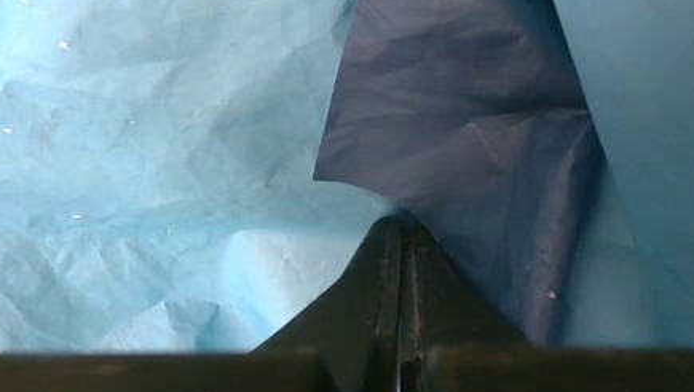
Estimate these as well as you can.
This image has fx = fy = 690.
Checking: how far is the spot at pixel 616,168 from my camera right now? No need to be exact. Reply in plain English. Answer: I'd say 12 centimeters.
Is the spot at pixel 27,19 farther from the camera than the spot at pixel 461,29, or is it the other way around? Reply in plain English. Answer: The spot at pixel 27,19 is the more distant one.
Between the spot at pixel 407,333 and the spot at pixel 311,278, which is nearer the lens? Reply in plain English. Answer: The spot at pixel 407,333 is closer to the camera.
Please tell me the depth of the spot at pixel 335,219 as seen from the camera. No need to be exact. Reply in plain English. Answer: About 15 centimeters.
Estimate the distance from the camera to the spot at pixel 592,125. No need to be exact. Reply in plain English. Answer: I'd estimate 12 centimeters.
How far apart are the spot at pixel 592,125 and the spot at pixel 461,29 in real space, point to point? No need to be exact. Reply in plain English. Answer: The distance is about 3 centimeters.
